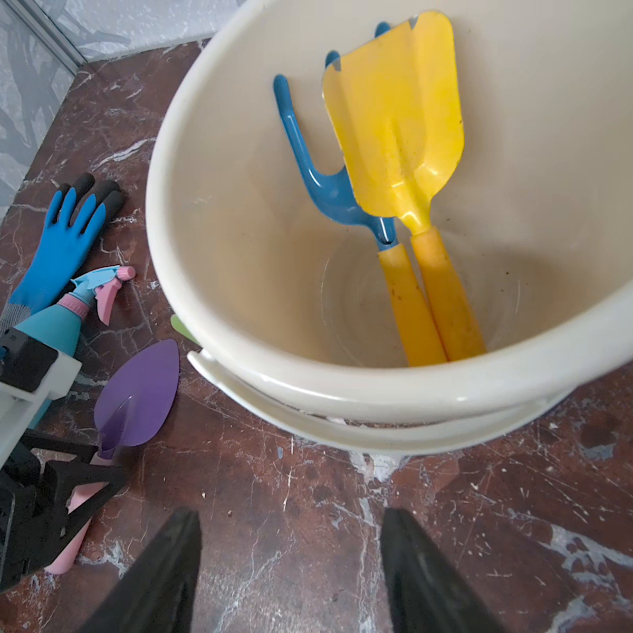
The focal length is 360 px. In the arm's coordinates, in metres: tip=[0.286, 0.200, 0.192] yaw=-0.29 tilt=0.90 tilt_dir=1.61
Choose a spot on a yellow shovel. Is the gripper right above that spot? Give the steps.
Yellow shovel: pixel (390, 86)
Spot straight below the gripper: (388, 489)
Gap right in the image ≈ 0.038 m
Gap up in the image ≈ 0.190 m
Image right, in the arm's axes = (cos(yaw), sin(yaw)) = (cos(-0.29), sin(-0.29)) = (0.958, -0.286)
Image up, in the arm's axes = (-sin(yaw), cos(yaw)) = (0.286, 0.958)
Move = gap right × image right + gap up × image up = 0.038 × (0.958, -0.286) + 0.190 × (0.286, 0.958) = (0.091, 0.171) m
Target = tip + move = (0.286, 0.200) + (0.091, 0.171) = (0.377, 0.371) m
Distance to move = √(0.091² + 0.171²) = 0.194 m
Lined up (within 0.02 m)? 0.194 ≥ 0.02, so no
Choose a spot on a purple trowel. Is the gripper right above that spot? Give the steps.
Purple trowel: pixel (136, 399)
Spot straight below the gripper: (388, 489)
Gap right in the image ≈ -0.221 m
Gap up in the image ≈ 0.069 m
Image right, in the arm's axes = (cos(yaw), sin(yaw)) = (cos(-0.29), sin(-0.29)) = (0.958, -0.286)
Image up, in the arm's axes = (-sin(yaw), cos(yaw)) = (0.286, 0.958)
Move = gap right × image right + gap up × image up = -0.221 × (0.958, -0.286) + 0.069 × (0.286, 0.958) = (-0.192, 0.129) m
Target = tip + move = (0.286, 0.200) + (-0.192, 0.129) = (0.094, 0.329) m
Distance to move = √((-0.192)² + 0.129²) = 0.231 m
Lined up (within 0.02 m)? 0.231 ≥ 0.02, so no
